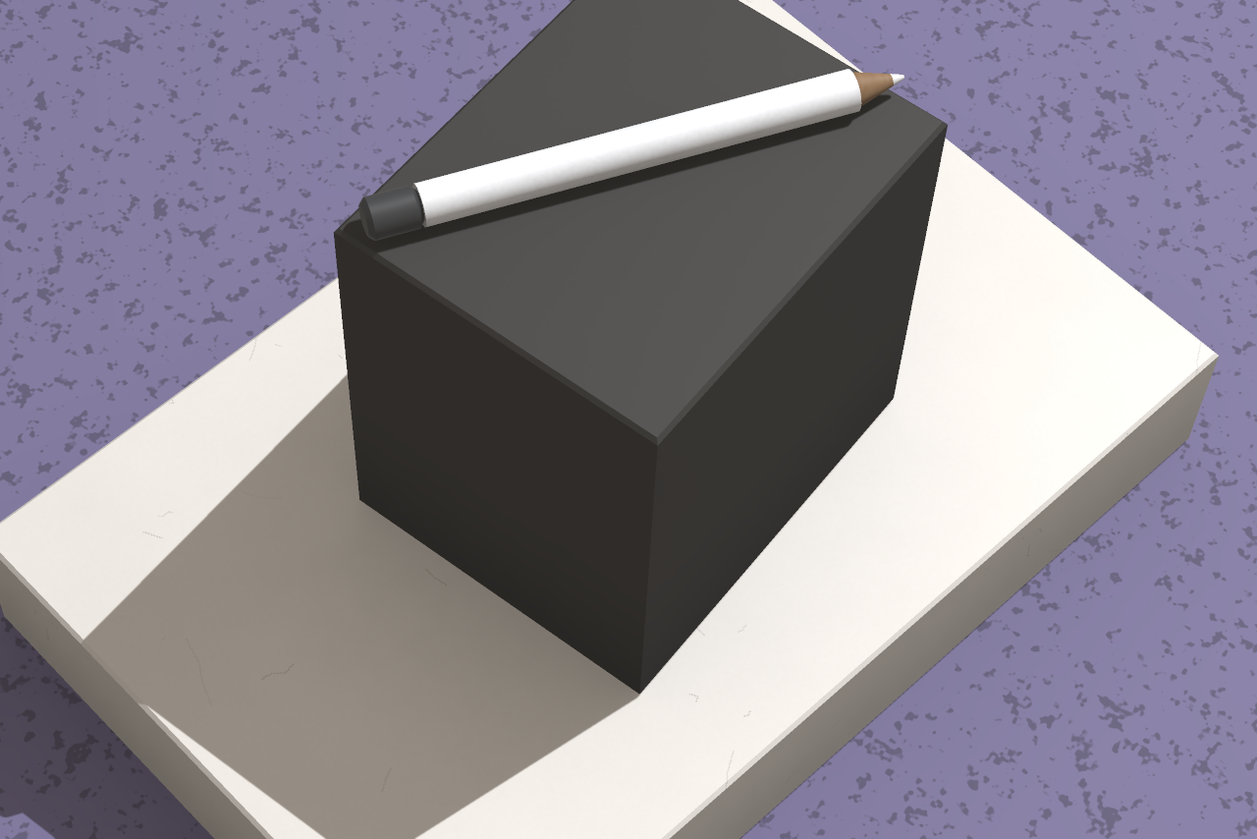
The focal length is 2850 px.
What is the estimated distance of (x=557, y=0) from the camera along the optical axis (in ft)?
2.234

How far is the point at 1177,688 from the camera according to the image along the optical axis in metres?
0.586

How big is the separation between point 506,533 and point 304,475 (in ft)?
0.186

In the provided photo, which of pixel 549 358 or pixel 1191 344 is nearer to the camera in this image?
pixel 549 358

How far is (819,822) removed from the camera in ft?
1.862

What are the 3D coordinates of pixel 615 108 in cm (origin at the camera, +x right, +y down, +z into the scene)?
(-0.2, -5.5, 50.4)

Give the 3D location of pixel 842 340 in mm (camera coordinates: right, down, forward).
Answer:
(39, -15, 525)

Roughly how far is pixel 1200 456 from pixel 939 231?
7.6 cm

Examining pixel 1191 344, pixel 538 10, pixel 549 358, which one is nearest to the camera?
pixel 549 358

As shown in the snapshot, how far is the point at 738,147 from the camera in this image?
19.69 inches

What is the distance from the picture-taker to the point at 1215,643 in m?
0.592

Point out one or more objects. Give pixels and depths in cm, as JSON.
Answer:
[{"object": "pen", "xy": [619, 152], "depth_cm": 49.0}]

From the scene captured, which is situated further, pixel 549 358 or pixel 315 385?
pixel 315 385

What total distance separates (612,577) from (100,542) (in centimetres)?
11.0

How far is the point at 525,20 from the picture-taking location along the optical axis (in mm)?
677

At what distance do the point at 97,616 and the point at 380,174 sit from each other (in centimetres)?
14.6

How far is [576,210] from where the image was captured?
492 millimetres

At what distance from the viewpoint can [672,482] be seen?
485 mm
